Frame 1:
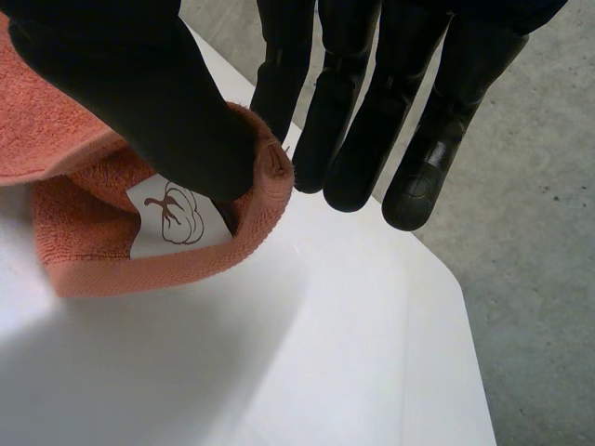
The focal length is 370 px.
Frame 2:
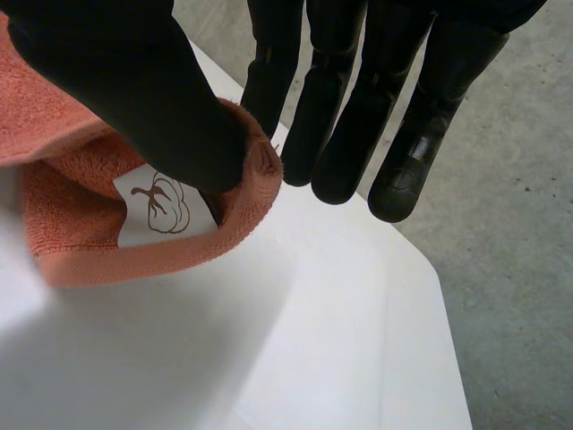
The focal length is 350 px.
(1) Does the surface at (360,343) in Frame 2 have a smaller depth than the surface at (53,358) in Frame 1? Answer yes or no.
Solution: no
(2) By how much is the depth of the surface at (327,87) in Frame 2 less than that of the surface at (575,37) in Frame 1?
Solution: 0.38 m
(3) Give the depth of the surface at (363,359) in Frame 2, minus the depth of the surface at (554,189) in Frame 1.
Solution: -0.29 m
